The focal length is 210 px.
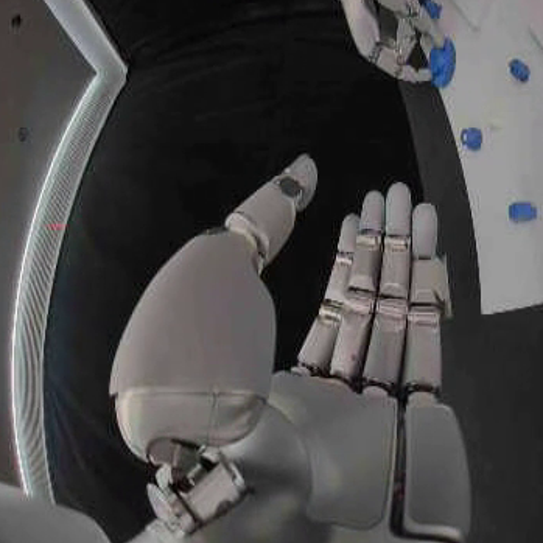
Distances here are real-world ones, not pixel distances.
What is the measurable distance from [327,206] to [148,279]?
65.9 centimetres

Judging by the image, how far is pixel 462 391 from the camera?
0.181 metres

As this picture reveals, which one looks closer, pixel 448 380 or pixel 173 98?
pixel 448 380

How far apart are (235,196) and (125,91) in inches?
56.88

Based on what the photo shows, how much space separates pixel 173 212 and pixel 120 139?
2.435 ft

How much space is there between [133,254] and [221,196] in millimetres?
418

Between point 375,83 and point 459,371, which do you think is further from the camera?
point 375,83

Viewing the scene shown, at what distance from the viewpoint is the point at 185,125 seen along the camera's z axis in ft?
2.841

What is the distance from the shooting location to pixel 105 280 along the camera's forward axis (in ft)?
2.490

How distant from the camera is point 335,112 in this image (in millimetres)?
711

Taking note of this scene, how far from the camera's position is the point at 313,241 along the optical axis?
0.599 meters

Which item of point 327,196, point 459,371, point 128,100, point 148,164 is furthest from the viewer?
point 128,100

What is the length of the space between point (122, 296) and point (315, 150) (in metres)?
0.858

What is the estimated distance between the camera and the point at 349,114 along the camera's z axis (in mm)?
696

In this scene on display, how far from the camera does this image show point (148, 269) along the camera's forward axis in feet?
2.363

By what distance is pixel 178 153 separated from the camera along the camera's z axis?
829 millimetres

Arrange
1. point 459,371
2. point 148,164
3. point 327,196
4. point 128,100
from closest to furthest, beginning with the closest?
point 459,371, point 327,196, point 148,164, point 128,100

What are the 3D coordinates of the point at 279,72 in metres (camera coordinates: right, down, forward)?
(0.027, -0.762, 0.835)

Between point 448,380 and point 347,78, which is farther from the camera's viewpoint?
point 347,78

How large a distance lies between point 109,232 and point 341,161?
1020 millimetres

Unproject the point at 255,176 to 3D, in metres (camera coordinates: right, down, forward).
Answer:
(-0.056, -0.265, 0.711)

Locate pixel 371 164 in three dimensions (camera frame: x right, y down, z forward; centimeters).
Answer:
(32.9, -28.3, 61.5)

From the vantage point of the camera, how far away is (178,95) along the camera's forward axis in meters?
0.954
